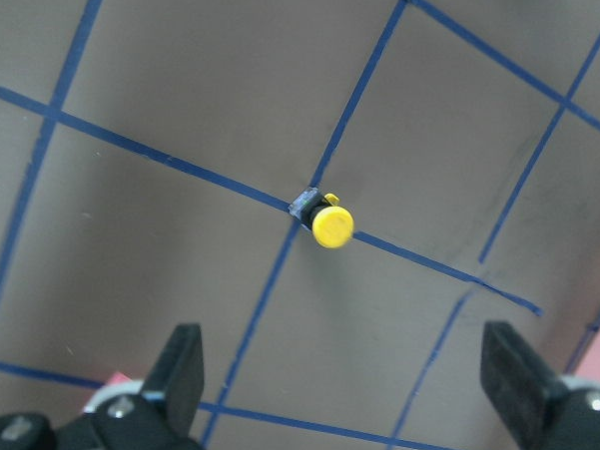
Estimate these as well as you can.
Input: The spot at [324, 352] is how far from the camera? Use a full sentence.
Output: From the viewpoint of this photo, the spot at [324, 352] is 54.2 centimetres away.
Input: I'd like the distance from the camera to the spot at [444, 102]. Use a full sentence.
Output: The distance between the camera and the spot at [444, 102] comes out to 48.3 centimetres.
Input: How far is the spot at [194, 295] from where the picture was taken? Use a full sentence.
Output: Relative to the camera, the spot at [194, 295] sits at a depth of 47.4 centimetres.
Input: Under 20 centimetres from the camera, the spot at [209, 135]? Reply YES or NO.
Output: NO
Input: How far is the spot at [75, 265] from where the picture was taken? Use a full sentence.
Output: The spot at [75, 265] lies at roughly 43.2 centimetres from the camera.
